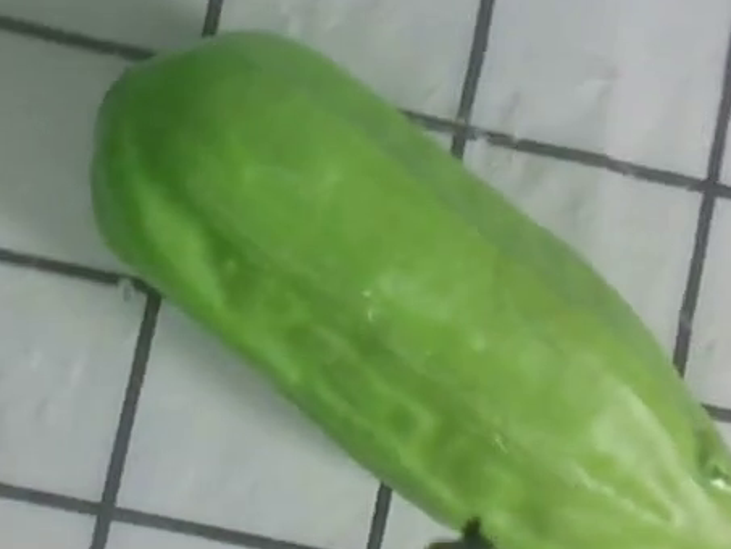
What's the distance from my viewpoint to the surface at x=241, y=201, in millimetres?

211 mm

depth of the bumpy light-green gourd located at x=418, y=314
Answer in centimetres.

21.6 cm

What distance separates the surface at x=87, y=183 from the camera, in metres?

0.250 m

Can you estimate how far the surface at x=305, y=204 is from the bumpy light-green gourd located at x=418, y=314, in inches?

0.9 in

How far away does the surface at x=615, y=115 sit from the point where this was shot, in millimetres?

276 mm

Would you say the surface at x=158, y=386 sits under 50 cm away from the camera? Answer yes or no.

Yes

